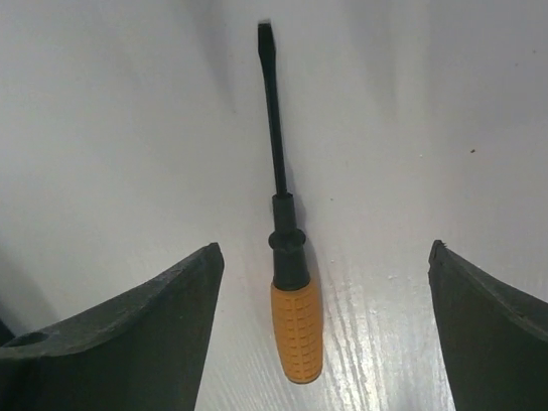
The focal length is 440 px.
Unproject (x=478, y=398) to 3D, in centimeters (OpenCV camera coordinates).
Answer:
(4.7, 4.4, 9.3)

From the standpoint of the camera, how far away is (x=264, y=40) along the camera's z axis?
0.533 ft

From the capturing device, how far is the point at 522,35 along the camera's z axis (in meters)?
0.146

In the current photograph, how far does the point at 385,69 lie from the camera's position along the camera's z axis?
0.160 metres

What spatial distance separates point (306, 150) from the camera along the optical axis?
18.1 cm

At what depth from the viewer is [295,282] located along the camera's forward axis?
0.193m

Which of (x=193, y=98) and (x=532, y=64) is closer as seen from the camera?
(x=532, y=64)

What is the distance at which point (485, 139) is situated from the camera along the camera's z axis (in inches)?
6.53

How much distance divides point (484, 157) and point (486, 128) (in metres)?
0.012

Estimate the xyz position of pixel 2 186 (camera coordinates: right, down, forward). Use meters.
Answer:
(-0.122, -0.009, 0.213)

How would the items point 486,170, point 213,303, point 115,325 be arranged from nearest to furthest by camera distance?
point 115,325 < point 213,303 < point 486,170

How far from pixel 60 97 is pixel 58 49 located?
0.75 inches

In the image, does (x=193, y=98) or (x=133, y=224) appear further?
(x=133, y=224)

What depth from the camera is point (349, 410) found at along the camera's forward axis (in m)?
0.253

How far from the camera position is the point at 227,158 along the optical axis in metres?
0.188

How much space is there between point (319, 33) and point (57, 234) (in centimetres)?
15.5

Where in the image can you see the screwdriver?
(286, 237)

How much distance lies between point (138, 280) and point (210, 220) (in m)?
0.055
